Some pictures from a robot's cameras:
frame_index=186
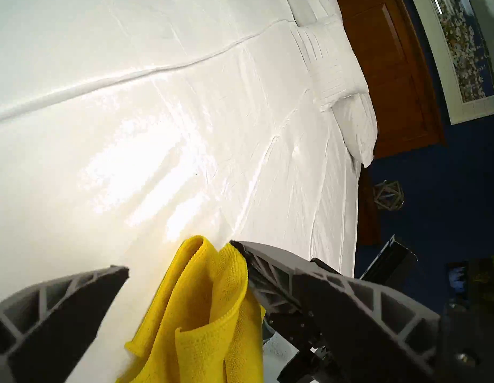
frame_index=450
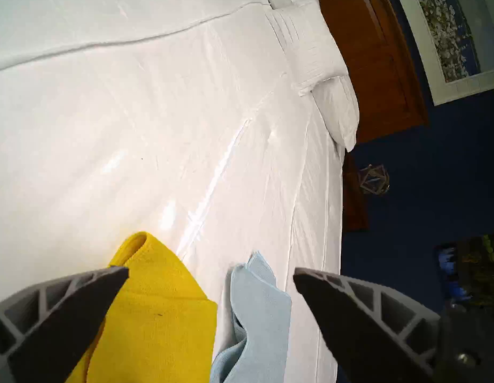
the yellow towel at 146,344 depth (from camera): 16.7 cm
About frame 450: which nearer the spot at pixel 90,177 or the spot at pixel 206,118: the spot at pixel 90,177
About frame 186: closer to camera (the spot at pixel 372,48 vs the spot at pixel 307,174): the spot at pixel 307,174
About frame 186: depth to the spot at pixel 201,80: 35.6 cm
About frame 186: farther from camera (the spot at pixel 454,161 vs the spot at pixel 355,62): the spot at pixel 454,161
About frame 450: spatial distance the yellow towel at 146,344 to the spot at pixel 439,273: 179.0 cm
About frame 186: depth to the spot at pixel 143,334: 17.3 cm
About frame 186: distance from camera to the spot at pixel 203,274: 22.5 cm
